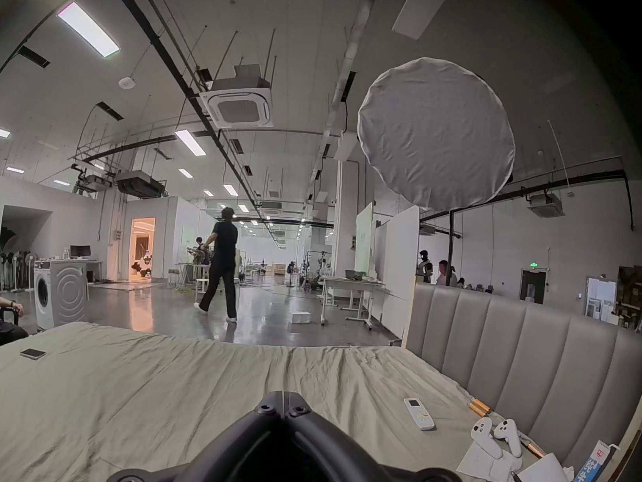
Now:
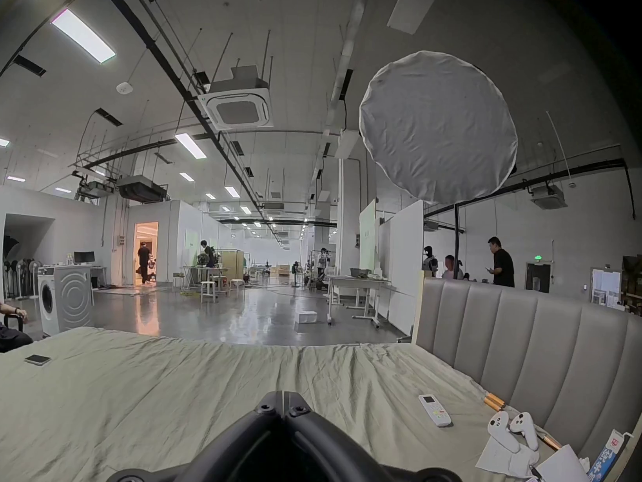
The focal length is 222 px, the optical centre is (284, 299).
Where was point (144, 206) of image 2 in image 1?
[142, 201]
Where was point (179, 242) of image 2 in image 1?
[176, 239]
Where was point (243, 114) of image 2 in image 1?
[244, 113]
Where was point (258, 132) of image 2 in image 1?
[258, 131]
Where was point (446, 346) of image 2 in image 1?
[434, 351]
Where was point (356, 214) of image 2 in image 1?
[353, 216]
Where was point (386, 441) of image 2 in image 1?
[369, 442]
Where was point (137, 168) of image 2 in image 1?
[136, 163]
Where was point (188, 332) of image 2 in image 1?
[182, 329]
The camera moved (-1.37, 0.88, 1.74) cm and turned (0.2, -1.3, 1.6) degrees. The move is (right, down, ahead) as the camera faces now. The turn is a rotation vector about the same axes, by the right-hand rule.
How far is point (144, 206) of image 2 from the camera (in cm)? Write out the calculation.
In image 1: (142, 201)
Lens distortion: too large to triangulate
Estimated depth ≈ 634.8 cm
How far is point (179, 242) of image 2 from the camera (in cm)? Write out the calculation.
In image 1: (176, 239)
Lens distortion: too large to triangulate
Estimated depth ≈ 659.5 cm
